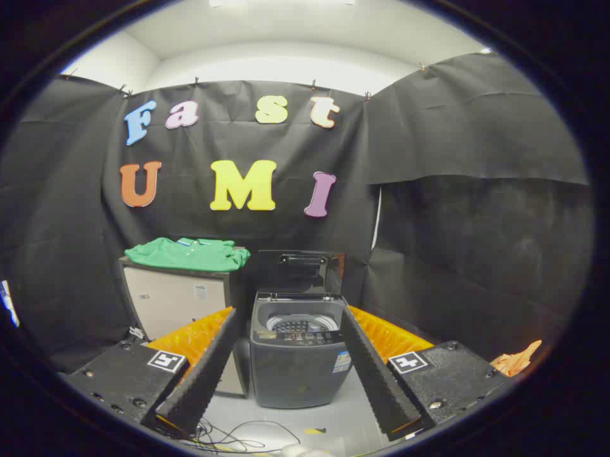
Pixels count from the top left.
Query: Which lies at the greater depth: the green shirt @ x=187, y=254 or the light-coloured cabinet @ x=174, y=302? Answer in a sentence.
Result: Comparing how far the green shirt @ x=187, y=254 and the light-coloured cabinet @ x=174, y=302 are from the camera, the farther is the green shirt.
Query: 2.2 m — is point x=338, y=194 closer than that to the camera? Reply YES or NO.
Result: YES.
Query: Report the depth value at the washing machine @ x=298, y=355. Answer in a sentence.
Result: The camera sees the washing machine @ x=298, y=355 at a depth of 0.526 m.
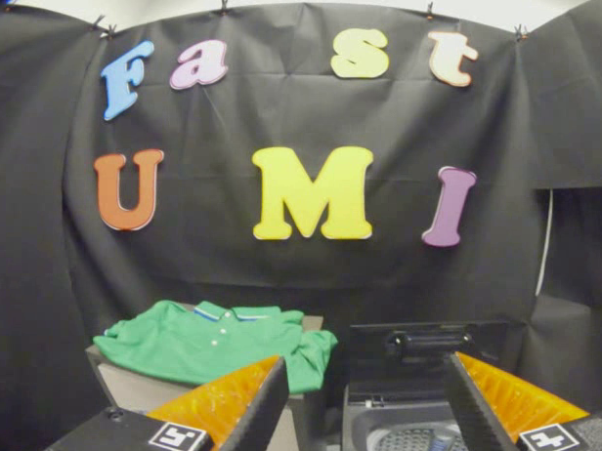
Query: Which lies at the greater depth: point x=264, y=83 or the green polo shirt @ x=214, y=344? Answer in a sentence.
Result: Comparing how far point x=264, y=83 and the green polo shirt @ x=214, y=344 are from the camera, the farther is point x=264, y=83.
Query: 0.2 m — is the perforated metal drum @ x=414, y=444 closer than that to the camera? Reply YES or NO.
Result: NO.
Query: Report the depth value at point x=318, y=351. Tell me briefly.
Result: The camera sees point x=318, y=351 at a depth of 0.455 m.
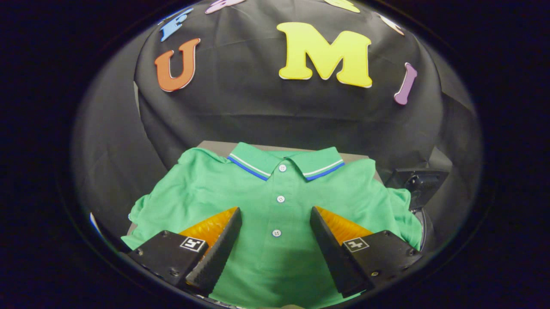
Query: Which lies at the greater depth: point x=165, y=162 or point x=345, y=200? Answer in a sentence.
Result: Comparing how far point x=165, y=162 and point x=345, y=200 are from the camera, the farther is point x=165, y=162.
Query: 0.2 m — is point x=254, y=210 closer than that to the camera? Reply YES or NO.
Result: YES.
Query: Report the depth value at point x=366, y=88. Tell me briefly.
Result: The camera sees point x=366, y=88 at a depth of 0.411 m.
